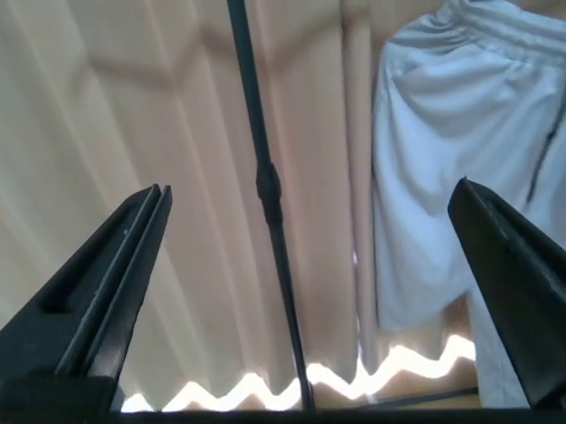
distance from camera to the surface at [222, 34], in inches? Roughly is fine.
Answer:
Its depth is about 24 in.
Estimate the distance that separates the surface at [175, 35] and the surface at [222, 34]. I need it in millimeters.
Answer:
They're about 83 mm apart.
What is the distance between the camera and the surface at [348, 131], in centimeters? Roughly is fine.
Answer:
I'd estimate 71 cm.
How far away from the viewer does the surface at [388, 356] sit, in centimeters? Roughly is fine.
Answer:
Looks like 120 cm.
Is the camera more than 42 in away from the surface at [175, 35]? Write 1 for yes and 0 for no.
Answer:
0
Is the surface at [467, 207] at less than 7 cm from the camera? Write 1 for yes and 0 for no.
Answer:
0
